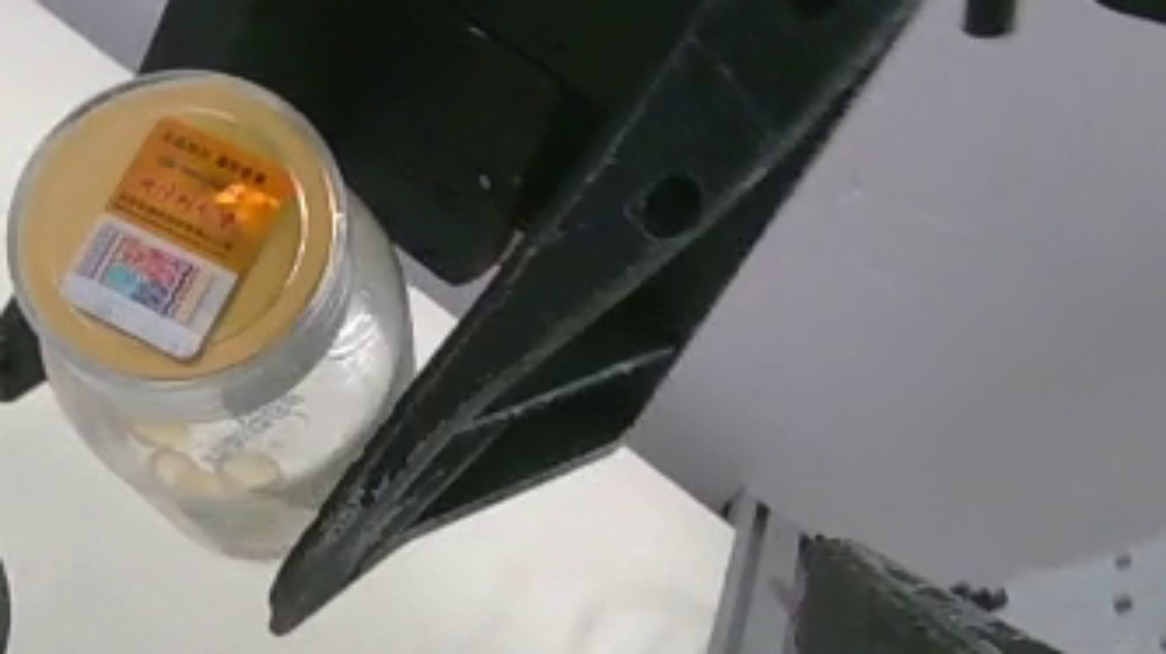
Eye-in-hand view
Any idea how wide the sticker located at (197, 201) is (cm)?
2 cm
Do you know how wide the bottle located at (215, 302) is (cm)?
6 cm
